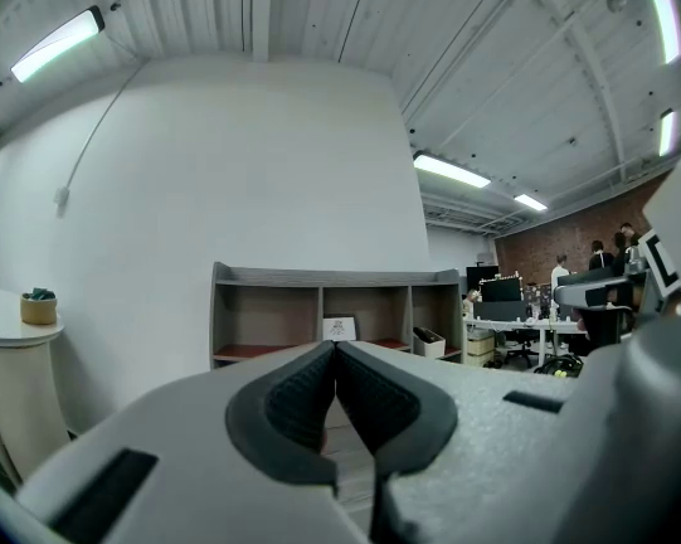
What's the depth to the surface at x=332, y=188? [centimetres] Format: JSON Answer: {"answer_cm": 74.8}
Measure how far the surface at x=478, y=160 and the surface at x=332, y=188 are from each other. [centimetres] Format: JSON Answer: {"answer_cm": 258.5}
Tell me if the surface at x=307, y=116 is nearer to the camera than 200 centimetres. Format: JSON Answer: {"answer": true}
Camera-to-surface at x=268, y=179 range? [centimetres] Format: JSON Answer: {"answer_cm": 67.2}
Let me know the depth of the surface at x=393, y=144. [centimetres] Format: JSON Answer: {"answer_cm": 89.3}
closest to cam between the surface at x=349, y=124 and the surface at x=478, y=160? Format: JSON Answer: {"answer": "surface at x=349, y=124"}
